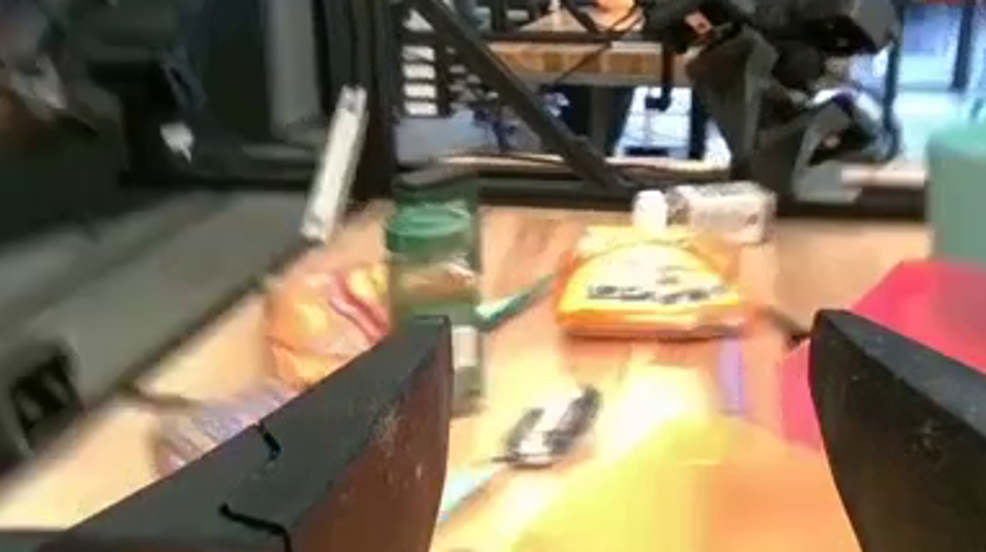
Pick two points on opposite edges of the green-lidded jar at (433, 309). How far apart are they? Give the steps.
Actual size ≈ 4.3 cm
Edges: (393, 313), (478, 306)
Size in pixels = √((478 − 393)² + (313 − 306)²) = 85 px
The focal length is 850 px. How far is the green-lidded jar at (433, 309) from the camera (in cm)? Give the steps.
Depth = focal length × actual size / size in pixels = 850 × 4.3 / 85 = 43.0 cm
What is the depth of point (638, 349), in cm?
52.0
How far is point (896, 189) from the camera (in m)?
0.771
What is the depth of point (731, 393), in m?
0.461
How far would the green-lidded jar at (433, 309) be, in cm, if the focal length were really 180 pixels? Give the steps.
Depth = focal length × actual size / size in pixels = 180 × 4.3 / 85 = 9.1 cm
